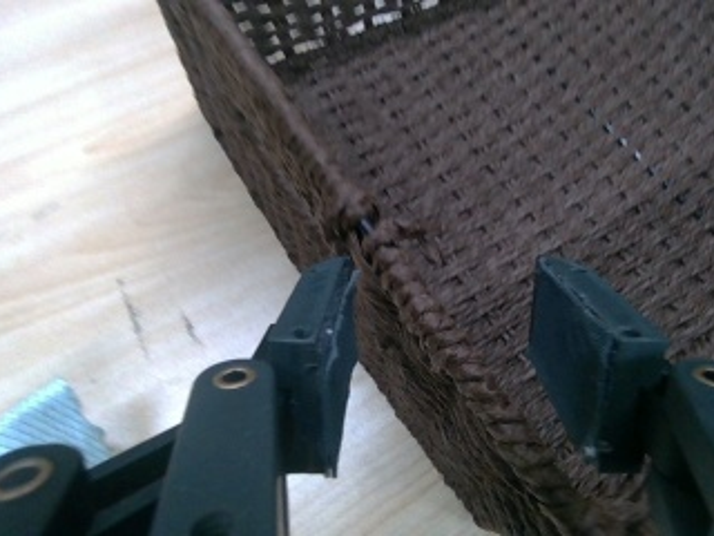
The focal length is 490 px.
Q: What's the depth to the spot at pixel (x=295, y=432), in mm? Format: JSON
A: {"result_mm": 75}
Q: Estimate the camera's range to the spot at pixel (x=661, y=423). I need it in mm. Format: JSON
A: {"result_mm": 68}
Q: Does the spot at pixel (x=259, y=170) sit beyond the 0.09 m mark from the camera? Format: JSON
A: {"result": true}
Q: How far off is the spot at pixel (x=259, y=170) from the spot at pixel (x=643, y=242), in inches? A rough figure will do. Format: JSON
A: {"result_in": 7}
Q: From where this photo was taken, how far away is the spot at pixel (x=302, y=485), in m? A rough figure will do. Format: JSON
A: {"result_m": 0.20}
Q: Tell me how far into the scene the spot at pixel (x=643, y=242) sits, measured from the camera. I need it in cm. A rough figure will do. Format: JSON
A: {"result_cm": 23}
